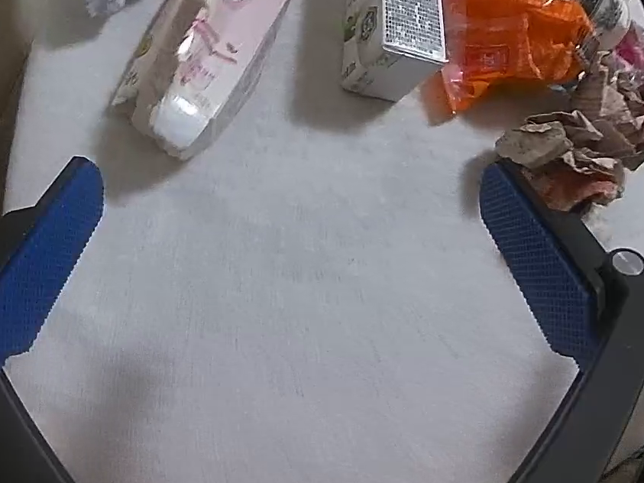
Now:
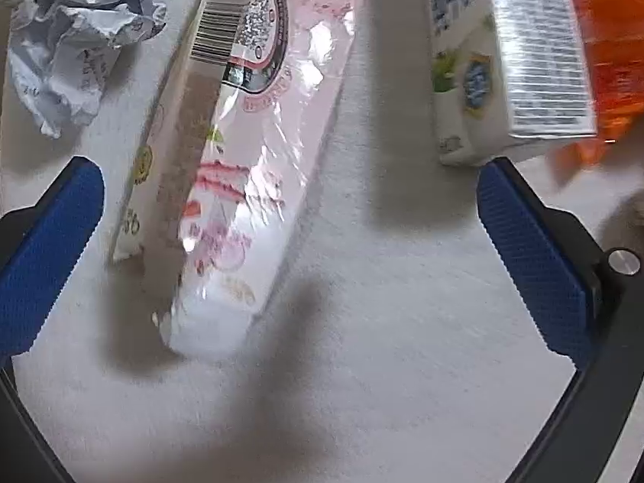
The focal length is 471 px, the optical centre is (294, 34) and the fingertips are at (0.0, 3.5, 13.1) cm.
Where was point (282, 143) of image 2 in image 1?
[240, 32]
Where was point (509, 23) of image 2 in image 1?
out of view
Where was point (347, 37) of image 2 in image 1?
out of view
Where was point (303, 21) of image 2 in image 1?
out of view
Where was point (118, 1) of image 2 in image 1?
out of view
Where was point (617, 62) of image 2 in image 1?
[484, 45]
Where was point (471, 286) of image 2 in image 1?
[353, 171]
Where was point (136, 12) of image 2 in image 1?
out of view
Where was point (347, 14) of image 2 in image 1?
out of view
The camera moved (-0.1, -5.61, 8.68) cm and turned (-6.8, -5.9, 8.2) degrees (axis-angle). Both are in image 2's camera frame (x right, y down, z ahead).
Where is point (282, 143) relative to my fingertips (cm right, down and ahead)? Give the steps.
Same point in image 1: (240, 32)
Lens distortion: small
Without the rotation = (240, 32) rotated by (6.8, 5.9, -8.2) degrees = (285, -20)
Parallax in y = -20 − 143 = -163 px
Pixels from centre = -20 − 34 = -54 px
Depth = (focal length × move down − pixels from centre × move ahead) ÷ parallax = (471 × (-5.61) − (-54) × 8.68) ÷ (-163) = (-2642.31 − (-468.72)) ÷ (-163) = -2173.59 ÷ (-163) = 13.3 cm
Right of the camera = (x − centre x) × depth ÷ focal length = (282 − 294) × 13.3 ÷ 471 = -0.3 cm
Down from the camera = (y − centre y) × depth ÷ focal length = (143 − 34) × 13.3 ÷ 471 = 3.1 cm
From the fingertips = (right, down, depth) − fingertips = (-0.3, 3.1, 13.3) − (0.0, 3.5, 13.1) = (-0.3, -0.4, 0.2) cm
Between the fingers? yes
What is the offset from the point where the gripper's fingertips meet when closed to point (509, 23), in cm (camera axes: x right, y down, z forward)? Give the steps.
Same point in image 1: out of view, so can't triangulate
Estimated depth ≈ 13.9 cm
Right of the camera ≈ 6.8 cm
Down from the camera ≈ -0.4 cm
From the fingertips = (right, down, depth) − fingertips = (6.8, -0.4, 13.9) − (0.0, 3.5, 13.1) = (6.8, -3.9, 0.8) cm
Between the fingers? no
